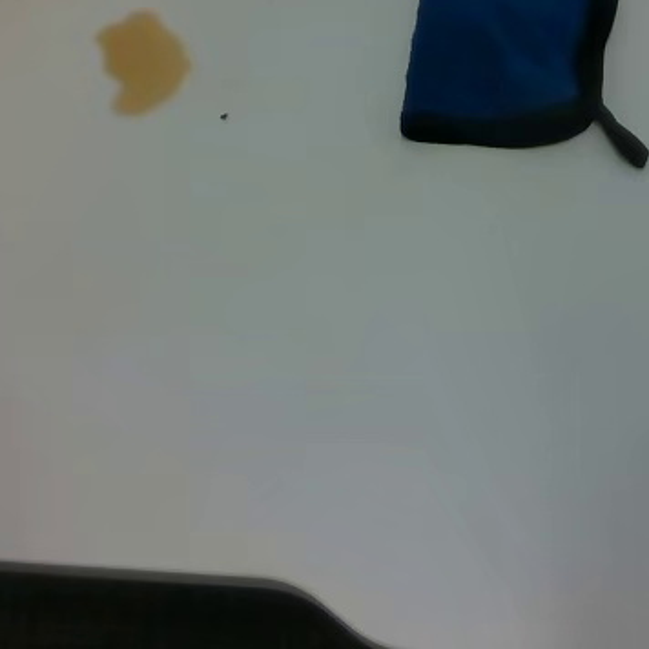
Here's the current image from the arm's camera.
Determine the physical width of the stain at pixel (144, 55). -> 0.042 metres
